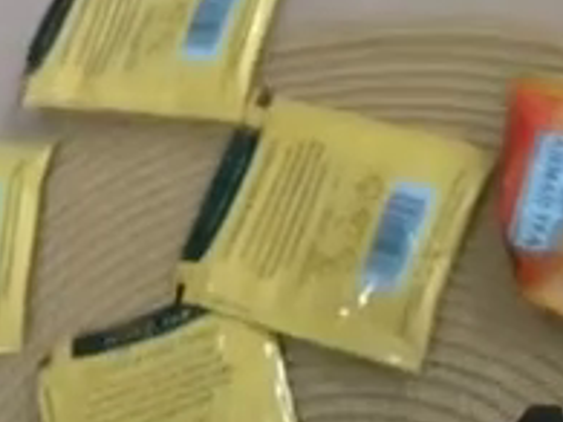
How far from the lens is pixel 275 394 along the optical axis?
0.797 ft

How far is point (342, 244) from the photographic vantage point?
25.1 centimetres

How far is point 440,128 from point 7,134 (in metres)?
0.13

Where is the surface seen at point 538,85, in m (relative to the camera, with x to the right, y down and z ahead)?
(0.068, -0.034, 0.245)

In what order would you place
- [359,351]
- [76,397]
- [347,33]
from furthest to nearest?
[347,33] > [76,397] > [359,351]

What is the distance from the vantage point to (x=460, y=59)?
0.27 meters

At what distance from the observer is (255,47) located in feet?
0.94

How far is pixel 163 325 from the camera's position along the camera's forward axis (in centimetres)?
26.3

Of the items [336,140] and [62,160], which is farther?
[62,160]

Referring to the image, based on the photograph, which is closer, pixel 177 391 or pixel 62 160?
pixel 177 391

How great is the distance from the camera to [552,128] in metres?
0.24

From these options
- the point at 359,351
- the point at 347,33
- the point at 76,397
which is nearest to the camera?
the point at 359,351

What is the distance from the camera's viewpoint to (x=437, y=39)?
27.4 centimetres

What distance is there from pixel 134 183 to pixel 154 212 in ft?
0.04

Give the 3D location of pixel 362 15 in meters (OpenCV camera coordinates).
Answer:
(0.025, -0.058, 0.287)

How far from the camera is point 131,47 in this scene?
298 mm

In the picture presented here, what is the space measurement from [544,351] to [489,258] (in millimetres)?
29

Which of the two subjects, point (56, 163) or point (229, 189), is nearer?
point (229, 189)

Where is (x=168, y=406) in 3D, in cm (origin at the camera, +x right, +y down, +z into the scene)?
(-2.8, 5.0, 25.0)

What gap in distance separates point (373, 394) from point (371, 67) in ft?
0.31

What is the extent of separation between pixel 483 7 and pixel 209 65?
8.1 cm

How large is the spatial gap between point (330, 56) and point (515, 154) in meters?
0.07

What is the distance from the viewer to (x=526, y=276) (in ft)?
0.74
